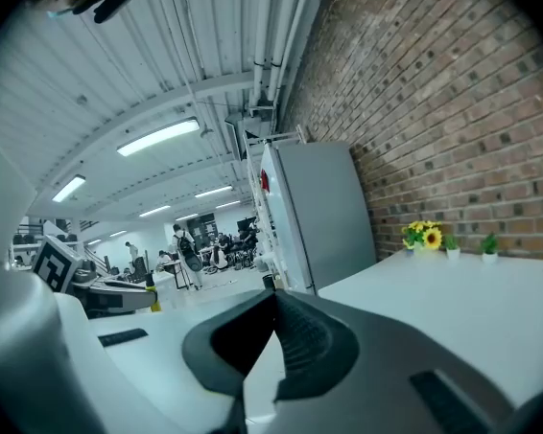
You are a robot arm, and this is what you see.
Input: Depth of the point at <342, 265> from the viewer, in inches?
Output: 30.8
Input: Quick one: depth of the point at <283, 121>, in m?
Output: 1.933
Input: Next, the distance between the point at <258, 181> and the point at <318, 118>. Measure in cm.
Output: 80.5
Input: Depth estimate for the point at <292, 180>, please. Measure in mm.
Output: 771
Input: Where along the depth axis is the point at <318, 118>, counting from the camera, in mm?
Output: 1145
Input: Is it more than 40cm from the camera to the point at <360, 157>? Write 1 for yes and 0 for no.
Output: 1
